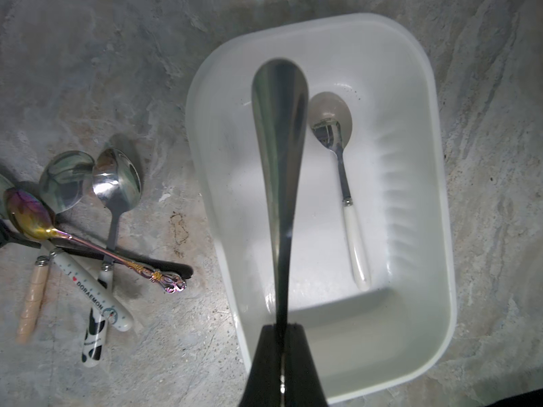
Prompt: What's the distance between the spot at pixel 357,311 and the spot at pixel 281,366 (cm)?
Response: 18.4cm.

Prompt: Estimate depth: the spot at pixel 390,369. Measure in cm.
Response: 18.0cm.

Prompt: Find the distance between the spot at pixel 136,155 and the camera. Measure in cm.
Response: 21.8cm.

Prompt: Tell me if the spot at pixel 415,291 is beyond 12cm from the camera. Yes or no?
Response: Yes.

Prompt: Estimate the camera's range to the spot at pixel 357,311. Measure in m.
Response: 0.229m.

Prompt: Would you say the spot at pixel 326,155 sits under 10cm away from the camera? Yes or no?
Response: No.

